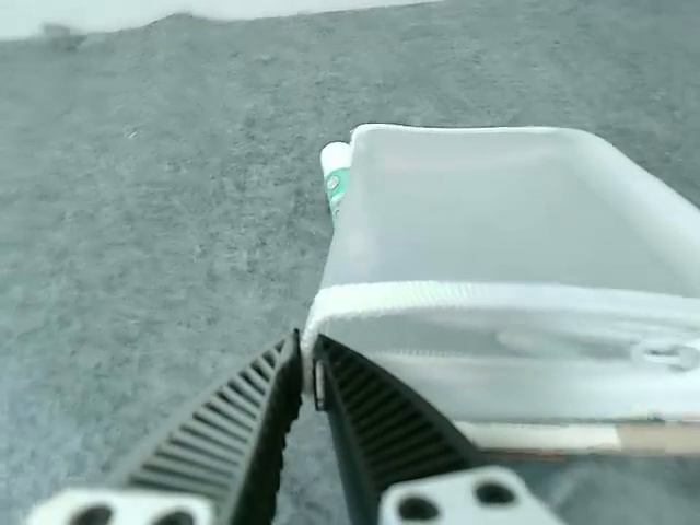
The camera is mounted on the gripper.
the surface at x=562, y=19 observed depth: 42 centimeters
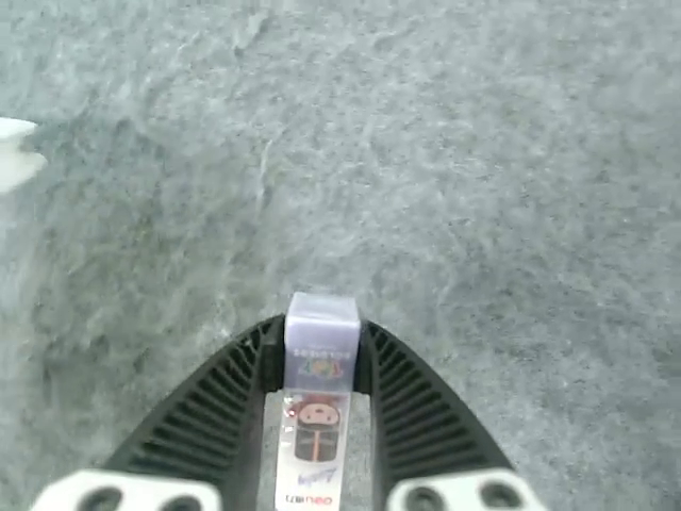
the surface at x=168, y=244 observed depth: 23 centimeters
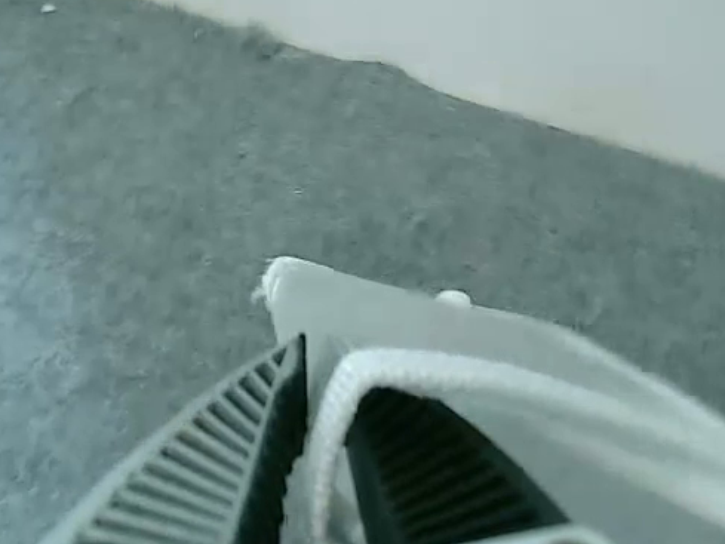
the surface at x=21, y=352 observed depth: 30 centimeters
